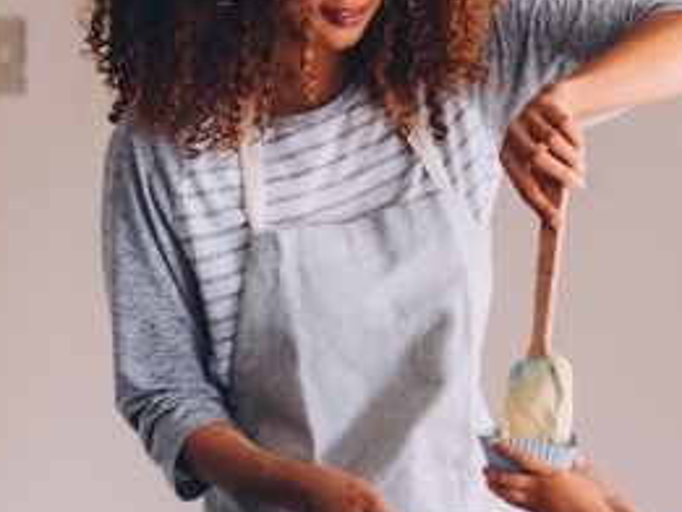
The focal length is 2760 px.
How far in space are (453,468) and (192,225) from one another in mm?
305

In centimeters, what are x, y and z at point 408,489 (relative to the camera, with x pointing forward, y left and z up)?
(234, -6, -20)

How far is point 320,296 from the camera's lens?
7.64ft

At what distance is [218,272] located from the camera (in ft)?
7.70

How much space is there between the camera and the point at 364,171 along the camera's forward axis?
93.8 inches

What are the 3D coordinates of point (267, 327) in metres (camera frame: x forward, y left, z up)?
(2.34, 0.06, -0.06)

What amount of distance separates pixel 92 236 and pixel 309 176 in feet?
7.36

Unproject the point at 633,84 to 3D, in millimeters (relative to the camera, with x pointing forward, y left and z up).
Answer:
(2353, -250, 147)

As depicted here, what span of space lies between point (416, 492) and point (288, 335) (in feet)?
0.56

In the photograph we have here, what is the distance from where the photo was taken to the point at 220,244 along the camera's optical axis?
2343mm

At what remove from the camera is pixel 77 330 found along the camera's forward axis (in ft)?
15.1

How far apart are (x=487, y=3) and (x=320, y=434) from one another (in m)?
0.41

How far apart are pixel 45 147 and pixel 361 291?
2.37m

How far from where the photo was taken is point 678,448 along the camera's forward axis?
3786 millimetres

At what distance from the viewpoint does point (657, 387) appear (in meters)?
3.81

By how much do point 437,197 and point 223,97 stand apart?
213 millimetres

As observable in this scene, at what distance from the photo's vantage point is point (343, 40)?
2313 millimetres

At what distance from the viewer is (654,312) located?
3.81 meters
